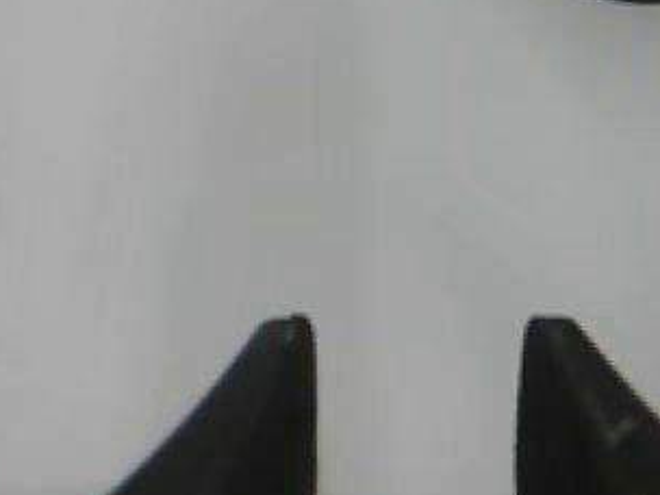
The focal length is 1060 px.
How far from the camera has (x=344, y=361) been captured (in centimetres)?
31.7

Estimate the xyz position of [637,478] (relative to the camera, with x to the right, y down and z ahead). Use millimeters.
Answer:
(24, 18, 85)

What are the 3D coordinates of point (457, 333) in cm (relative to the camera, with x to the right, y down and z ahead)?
(3.7, 2.5, 31.8)

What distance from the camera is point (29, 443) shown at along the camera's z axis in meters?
0.31

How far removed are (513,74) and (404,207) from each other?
0.07 m

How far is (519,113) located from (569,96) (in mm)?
20

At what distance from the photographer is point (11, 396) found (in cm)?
32.1

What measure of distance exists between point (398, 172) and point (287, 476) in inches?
10.16

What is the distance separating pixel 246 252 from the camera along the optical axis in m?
0.34

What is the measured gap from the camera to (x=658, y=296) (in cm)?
31.9

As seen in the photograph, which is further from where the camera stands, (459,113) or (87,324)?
(459,113)

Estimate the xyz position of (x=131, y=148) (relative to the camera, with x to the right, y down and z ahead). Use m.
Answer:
(-0.068, -0.034, 0.370)

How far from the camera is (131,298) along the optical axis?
0.34m

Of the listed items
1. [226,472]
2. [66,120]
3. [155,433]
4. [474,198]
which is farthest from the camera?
[66,120]

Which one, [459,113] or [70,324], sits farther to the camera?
[459,113]

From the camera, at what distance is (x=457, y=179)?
350 millimetres

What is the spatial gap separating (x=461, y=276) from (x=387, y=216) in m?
0.03

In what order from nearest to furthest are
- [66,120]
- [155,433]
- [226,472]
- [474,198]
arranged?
[226,472]
[155,433]
[474,198]
[66,120]

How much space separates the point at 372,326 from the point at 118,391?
0.07 m

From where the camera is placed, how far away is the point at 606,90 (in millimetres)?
367

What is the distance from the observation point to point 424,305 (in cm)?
32.5

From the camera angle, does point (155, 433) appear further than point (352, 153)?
No

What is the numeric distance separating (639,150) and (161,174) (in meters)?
0.16
